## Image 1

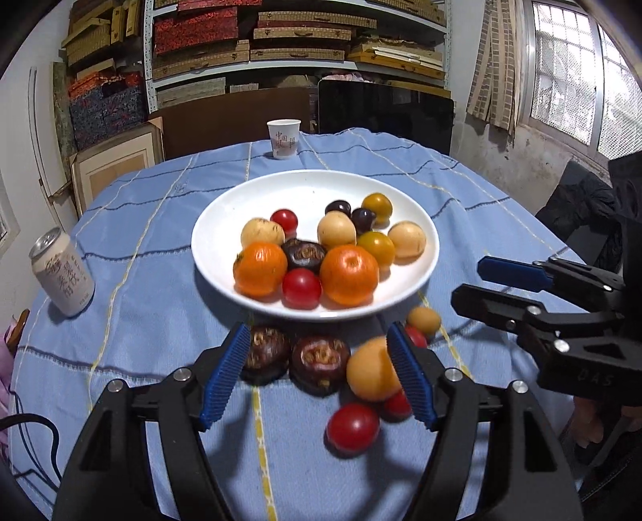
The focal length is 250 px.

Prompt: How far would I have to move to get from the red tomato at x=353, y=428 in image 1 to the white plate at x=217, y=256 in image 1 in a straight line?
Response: Approximately 190 mm.

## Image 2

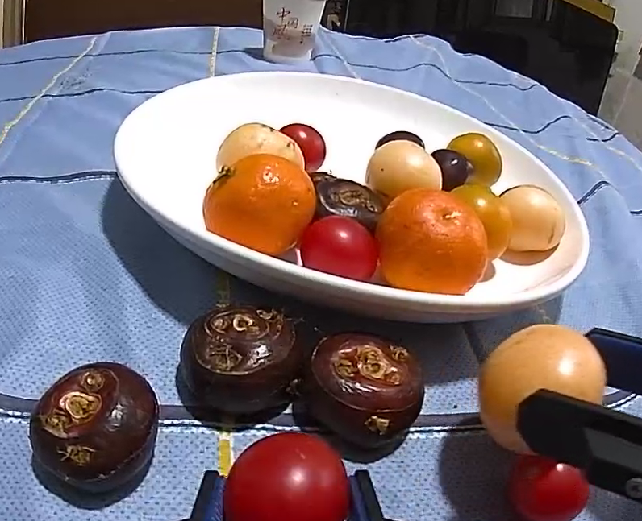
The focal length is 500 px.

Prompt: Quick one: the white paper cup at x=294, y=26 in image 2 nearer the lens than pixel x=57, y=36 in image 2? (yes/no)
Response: Yes.

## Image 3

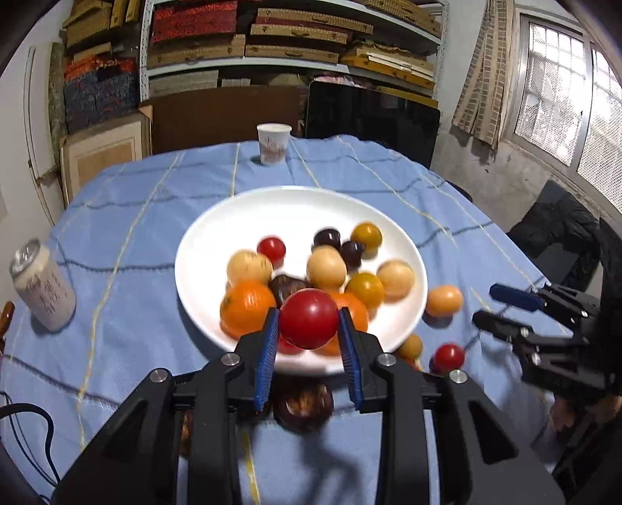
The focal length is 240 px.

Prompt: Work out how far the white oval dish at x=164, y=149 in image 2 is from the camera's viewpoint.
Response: Approximately 261 mm.

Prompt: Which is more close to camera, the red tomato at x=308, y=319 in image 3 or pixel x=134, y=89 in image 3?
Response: The red tomato at x=308, y=319 in image 3.

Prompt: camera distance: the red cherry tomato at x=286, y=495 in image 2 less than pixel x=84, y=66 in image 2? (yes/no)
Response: Yes.

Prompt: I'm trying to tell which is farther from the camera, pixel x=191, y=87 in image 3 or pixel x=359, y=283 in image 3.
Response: Pixel x=191, y=87 in image 3.

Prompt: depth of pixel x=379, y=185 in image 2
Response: Approximately 238 mm.

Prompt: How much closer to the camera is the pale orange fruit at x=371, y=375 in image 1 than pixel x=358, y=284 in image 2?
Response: 42 mm.

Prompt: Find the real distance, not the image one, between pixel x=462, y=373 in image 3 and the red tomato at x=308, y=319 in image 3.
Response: Approximately 70 mm.

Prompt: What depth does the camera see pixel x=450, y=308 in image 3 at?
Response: Approximately 208 mm.

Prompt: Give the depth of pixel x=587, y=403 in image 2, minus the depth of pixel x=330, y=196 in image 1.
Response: -235 mm.

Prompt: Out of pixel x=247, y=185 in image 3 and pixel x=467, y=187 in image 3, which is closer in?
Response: Pixel x=247, y=185 in image 3.

